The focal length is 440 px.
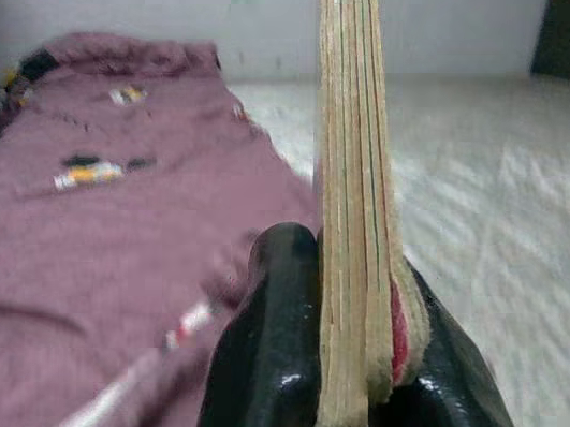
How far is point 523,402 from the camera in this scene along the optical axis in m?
0.276

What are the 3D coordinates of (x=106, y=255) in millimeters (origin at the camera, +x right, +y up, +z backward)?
(-161, -38, -400)

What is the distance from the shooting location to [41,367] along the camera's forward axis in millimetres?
273

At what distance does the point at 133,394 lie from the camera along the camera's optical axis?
251 mm

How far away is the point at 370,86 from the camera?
0.084 m

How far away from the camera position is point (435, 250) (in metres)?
0.463

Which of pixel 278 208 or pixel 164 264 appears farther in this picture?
pixel 278 208

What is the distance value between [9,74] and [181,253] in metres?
1.029

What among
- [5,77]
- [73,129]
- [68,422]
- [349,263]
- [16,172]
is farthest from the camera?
[5,77]

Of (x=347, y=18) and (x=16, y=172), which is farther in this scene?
(x=16, y=172)

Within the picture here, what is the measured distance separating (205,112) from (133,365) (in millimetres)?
686

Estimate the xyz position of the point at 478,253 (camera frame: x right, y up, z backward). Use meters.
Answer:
(0.206, -0.043, -0.456)

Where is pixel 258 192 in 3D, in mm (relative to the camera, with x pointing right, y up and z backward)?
(-33, 26, -535)

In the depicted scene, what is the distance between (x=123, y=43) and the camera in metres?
1.190

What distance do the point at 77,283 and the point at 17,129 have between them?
0.555 m

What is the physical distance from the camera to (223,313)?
0.320m

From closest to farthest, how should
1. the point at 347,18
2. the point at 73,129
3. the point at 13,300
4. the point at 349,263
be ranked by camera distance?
the point at 349,263 < the point at 347,18 < the point at 13,300 < the point at 73,129

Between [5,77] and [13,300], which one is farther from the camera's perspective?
[5,77]

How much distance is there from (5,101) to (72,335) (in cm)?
106.5

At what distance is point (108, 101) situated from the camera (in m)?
0.949

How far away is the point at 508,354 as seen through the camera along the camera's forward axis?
31.7 centimetres

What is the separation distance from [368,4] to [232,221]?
38.2 centimetres

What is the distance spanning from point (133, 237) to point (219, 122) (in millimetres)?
451
